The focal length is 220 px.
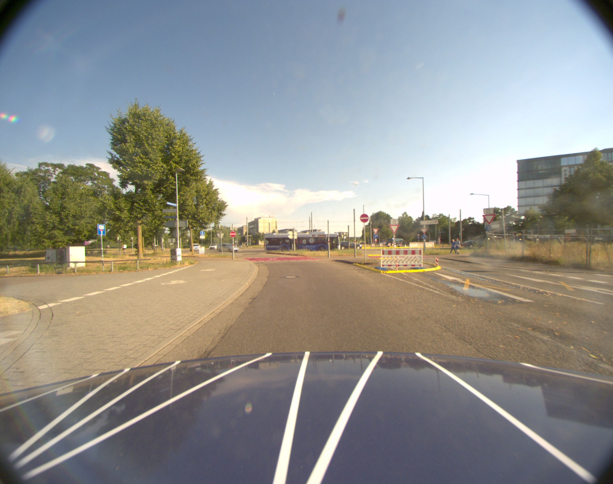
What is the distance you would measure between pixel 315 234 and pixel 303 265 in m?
18.9

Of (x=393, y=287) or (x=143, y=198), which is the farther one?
(x=143, y=198)

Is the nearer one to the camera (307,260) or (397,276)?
(397,276)

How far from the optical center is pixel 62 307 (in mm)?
5769

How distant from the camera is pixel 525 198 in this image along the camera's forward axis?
73599mm

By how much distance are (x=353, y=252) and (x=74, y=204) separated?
3261cm

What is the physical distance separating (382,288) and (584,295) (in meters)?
5.68

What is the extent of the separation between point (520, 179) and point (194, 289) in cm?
10466

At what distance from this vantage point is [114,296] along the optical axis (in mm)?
6925

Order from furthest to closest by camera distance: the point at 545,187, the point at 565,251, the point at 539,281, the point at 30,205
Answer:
1. the point at 545,187
2. the point at 30,205
3. the point at 565,251
4. the point at 539,281

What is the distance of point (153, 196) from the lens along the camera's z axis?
16.4m

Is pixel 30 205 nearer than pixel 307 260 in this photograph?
No

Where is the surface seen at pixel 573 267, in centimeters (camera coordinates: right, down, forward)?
(1336, 115, 1082)

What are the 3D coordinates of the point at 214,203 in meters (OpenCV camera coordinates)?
(-11.90, -5.17, 27.38)

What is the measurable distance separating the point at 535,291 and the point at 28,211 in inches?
1707

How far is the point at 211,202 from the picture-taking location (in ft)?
87.6

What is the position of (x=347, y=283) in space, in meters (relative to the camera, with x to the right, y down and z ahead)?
(1.60, 1.57, 8.78)

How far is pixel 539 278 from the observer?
30.1 feet

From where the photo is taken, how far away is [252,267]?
15015 millimetres

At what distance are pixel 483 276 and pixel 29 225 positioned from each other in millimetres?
45172

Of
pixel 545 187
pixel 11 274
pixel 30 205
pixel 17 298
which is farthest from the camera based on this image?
pixel 545 187

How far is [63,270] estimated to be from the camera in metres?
12.6

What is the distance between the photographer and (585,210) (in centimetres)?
3125
